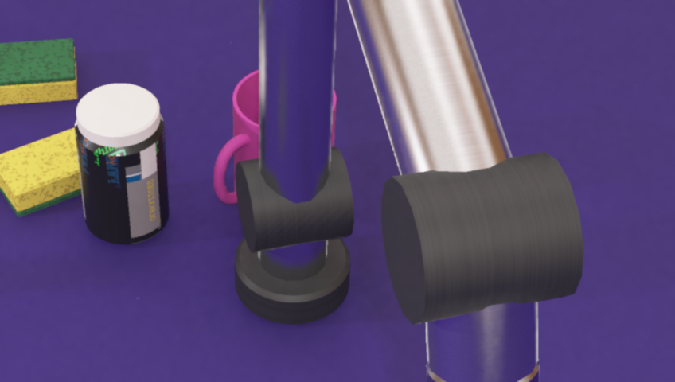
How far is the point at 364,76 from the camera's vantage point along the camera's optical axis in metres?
1.515

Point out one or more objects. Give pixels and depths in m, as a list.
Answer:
- sponge (40, 173): 1.353 m

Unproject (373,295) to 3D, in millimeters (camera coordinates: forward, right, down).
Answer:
(1300, 31, 89)

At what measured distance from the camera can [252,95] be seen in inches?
53.41

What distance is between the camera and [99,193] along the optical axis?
1.290m

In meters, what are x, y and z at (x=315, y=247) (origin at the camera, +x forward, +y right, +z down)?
(1.244, -0.018, 0.046)

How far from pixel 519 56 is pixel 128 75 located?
0.393m

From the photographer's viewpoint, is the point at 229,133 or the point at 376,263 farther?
the point at 229,133

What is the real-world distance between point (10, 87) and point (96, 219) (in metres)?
0.209

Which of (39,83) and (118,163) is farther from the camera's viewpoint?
(39,83)

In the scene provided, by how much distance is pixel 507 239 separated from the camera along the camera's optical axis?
730mm

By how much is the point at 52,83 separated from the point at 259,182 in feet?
1.132

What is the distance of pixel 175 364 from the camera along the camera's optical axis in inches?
48.71

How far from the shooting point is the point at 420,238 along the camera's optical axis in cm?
72.1

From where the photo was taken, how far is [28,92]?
145.7 centimetres

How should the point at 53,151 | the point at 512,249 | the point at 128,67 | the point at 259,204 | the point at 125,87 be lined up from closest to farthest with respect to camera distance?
1. the point at 512,249
2. the point at 259,204
3. the point at 125,87
4. the point at 53,151
5. the point at 128,67

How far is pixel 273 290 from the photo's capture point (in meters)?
1.253

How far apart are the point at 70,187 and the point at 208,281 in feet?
0.532
